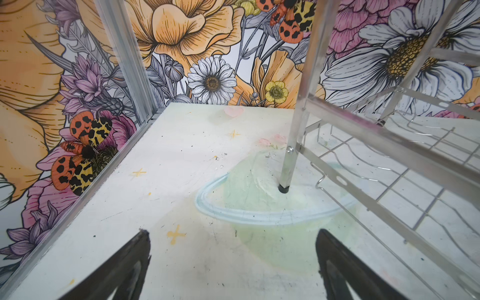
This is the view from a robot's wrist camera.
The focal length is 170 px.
Input: The rack leg at pixel 289,161: how far in front of the fingers, along the direction the hand points?
Output: 5.1 in
Input: right shift needed to reach the rack leg at pixel 289,161? Answer yes or no.
Output: Yes
